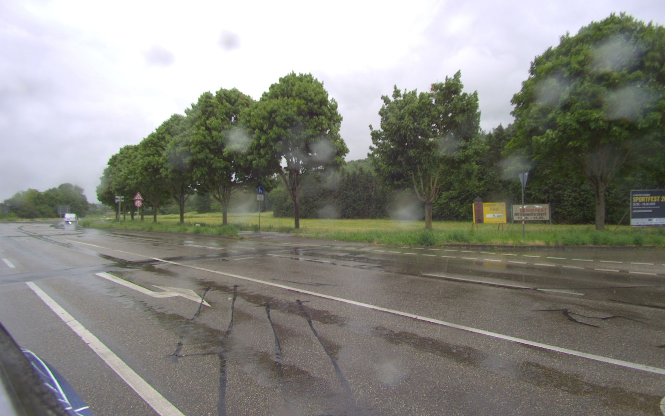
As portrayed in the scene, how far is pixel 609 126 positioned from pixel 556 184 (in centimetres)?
2433

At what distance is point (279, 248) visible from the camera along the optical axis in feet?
49.4

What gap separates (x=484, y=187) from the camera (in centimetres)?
4288

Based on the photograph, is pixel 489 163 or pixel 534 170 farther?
pixel 489 163

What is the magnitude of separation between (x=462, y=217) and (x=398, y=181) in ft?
85.1

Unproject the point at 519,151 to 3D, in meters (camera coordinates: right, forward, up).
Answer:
(12.46, 22.49, 3.48)

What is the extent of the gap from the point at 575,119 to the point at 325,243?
44.9ft

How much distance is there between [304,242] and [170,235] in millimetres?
12359

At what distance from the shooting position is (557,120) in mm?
18450

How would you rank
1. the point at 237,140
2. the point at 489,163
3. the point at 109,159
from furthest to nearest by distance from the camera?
1. the point at 109,159
2. the point at 489,163
3. the point at 237,140

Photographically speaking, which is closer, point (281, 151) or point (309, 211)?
point (281, 151)

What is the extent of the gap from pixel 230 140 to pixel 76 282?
1720cm

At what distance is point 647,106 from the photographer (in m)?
16.0

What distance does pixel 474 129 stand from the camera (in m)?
20.1

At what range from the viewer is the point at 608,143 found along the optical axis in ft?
60.8

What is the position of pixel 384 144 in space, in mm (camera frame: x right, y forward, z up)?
(3559, 21522, 3797)

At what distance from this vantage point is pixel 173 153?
1112 inches

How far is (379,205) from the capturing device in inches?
2187

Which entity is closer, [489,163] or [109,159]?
[489,163]

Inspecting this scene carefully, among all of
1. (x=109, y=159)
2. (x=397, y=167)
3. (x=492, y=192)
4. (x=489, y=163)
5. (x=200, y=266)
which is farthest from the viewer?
(x=109, y=159)

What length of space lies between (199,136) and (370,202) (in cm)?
3551

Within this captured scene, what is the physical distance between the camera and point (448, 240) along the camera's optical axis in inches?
600

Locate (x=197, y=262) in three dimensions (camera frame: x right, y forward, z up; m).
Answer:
(-3.89, 10.34, -1.61)
